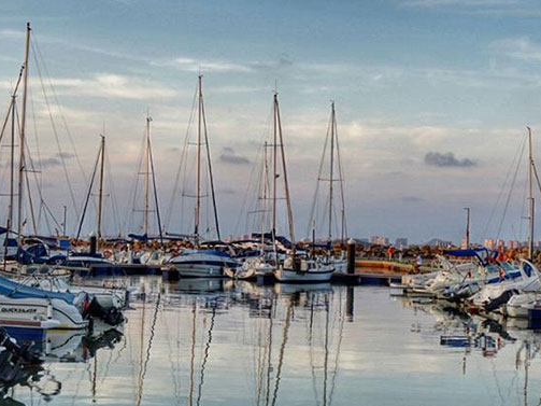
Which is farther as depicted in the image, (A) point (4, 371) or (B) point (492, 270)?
(B) point (492, 270)

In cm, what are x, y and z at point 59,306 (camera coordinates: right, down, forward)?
(-643, 315, 2911)

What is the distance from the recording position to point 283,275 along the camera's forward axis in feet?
206

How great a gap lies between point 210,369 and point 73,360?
3.79 meters

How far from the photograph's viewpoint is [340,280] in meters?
68.1

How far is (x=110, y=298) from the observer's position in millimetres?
35237

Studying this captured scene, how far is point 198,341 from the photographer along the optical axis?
29.6 meters

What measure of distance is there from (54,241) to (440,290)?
105ft

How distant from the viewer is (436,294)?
54.1 m

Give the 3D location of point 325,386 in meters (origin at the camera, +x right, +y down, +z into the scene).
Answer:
(1.24, 4.14, 21.42)

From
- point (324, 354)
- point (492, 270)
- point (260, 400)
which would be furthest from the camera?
point (492, 270)

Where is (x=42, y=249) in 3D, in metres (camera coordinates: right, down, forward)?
(-13.59, 2.76, 56.95)

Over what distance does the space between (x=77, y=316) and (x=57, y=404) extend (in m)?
11.3

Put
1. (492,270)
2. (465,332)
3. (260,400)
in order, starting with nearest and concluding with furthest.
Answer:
1. (260,400)
2. (465,332)
3. (492,270)

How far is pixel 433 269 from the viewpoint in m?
72.2

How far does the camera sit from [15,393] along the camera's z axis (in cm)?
1968

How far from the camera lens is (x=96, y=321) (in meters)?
34.9

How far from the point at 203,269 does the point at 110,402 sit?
2001 inches

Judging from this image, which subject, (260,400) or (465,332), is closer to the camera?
(260,400)

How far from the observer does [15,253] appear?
5787cm

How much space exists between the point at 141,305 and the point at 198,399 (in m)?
24.8

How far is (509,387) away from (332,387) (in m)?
4.16

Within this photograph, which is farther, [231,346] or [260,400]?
[231,346]
